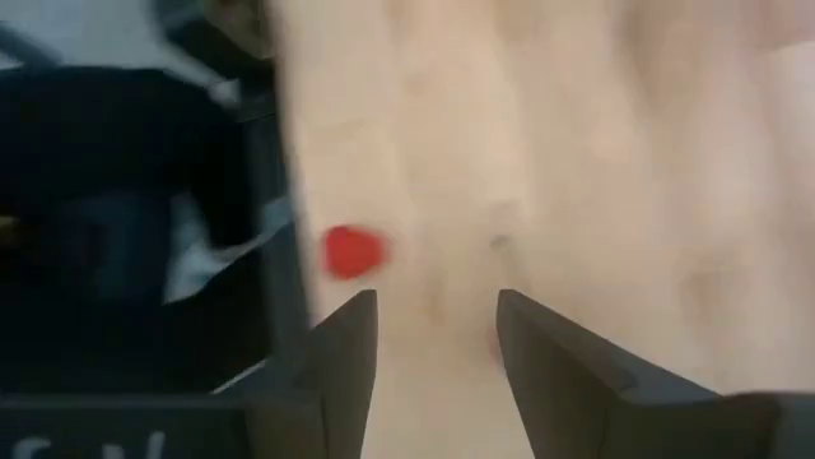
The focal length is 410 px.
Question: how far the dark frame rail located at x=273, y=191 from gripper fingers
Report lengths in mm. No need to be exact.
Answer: 114 mm.

